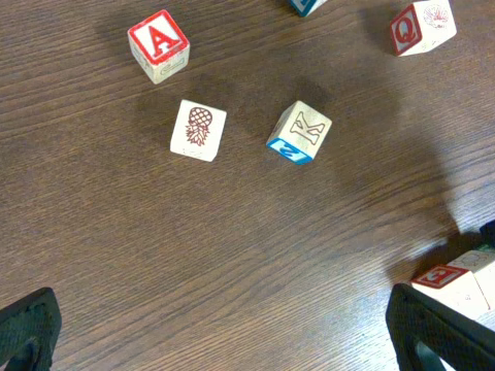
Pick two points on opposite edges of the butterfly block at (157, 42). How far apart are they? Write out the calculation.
Real size ≈ 3.9 cm
Edge pixels: (144, 21), (176, 72)
Size in the image = √((176 − 144)² + (72 − 21)²) = 60 px
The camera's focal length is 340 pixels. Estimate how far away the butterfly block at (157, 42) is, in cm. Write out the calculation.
Depth = focal length × real size ÷ size in the image = 340 × 3.9 ÷ 60 = 22.1 cm
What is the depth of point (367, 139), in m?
0.271
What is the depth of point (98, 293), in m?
0.227
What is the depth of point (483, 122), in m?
0.291
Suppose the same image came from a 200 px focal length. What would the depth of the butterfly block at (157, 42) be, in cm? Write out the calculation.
Depth = focal length × real size ÷ size in the image = 200 × 3.9 ÷ 60 = 13.0 cm
